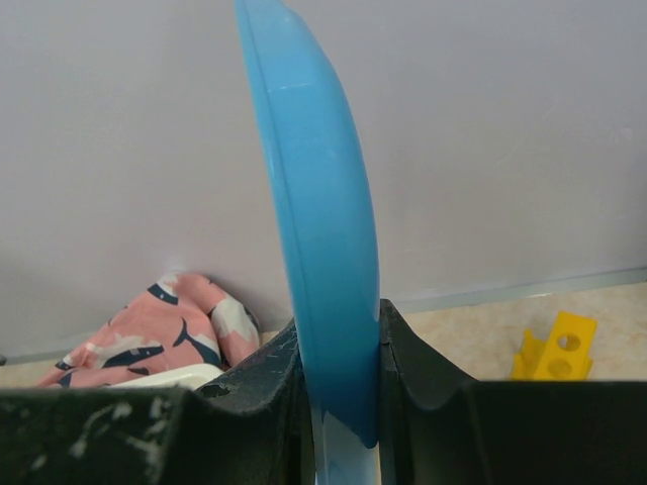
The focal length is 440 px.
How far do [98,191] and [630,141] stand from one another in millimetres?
621

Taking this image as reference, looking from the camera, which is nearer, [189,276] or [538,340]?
[538,340]

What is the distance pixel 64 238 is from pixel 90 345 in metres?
0.159

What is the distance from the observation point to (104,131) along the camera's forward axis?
0.503 metres

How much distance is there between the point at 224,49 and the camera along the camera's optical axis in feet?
1.383

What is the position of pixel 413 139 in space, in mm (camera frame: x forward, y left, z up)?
(462, -98, 110)

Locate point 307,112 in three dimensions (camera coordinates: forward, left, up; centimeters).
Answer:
(8.7, 0.3, 2.6)

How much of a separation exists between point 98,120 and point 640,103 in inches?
22.28

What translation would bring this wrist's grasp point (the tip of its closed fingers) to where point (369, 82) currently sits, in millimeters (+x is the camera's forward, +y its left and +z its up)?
(276, -35, 178)

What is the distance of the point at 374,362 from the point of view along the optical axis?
9.3 cm

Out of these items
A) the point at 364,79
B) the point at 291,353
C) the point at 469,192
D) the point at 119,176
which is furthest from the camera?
the point at 119,176

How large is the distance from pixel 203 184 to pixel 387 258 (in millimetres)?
253

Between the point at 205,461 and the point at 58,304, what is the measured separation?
0.838m

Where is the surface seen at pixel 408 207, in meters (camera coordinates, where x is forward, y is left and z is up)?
(0.526, -0.105, 0.043)

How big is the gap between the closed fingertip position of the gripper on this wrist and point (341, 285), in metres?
0.061

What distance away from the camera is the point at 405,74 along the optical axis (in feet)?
1.362

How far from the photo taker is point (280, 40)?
0.302 feet

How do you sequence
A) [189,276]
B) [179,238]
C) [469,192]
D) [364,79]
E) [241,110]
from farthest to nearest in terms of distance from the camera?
[189,276] > [179,238] > [469,192] > [241,110] > [364,79]

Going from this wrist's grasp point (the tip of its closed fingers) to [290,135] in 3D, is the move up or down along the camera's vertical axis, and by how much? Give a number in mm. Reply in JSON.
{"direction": "up", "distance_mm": 42}

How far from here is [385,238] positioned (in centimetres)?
56.5

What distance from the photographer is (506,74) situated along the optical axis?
0.403 meters

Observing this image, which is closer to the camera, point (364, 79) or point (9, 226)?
point (364, 79)

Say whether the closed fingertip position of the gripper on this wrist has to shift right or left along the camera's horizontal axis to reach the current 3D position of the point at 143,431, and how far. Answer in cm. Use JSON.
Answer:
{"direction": "left", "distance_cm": 2.3}

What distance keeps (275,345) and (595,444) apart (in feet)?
0.258

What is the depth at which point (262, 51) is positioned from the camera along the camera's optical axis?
0.090 m

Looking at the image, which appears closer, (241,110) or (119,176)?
(241,110)

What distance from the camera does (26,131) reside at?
516 mm
